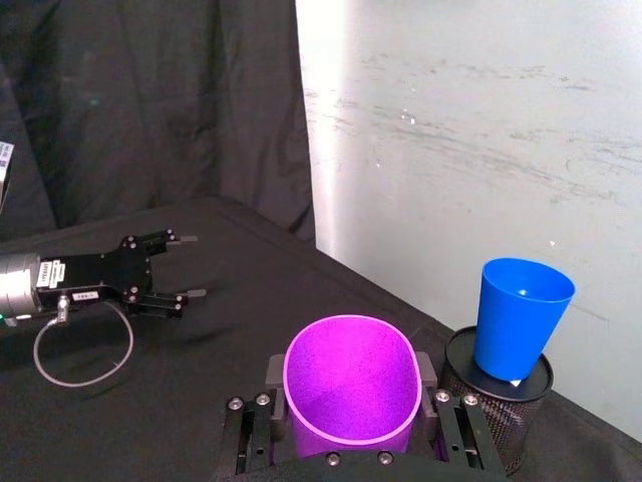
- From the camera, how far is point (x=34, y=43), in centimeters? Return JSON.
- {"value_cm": 63.7}
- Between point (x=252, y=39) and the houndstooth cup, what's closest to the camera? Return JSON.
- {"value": null}
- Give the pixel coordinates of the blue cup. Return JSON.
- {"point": [519, 315]}
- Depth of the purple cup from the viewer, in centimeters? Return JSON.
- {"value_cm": 17.1}
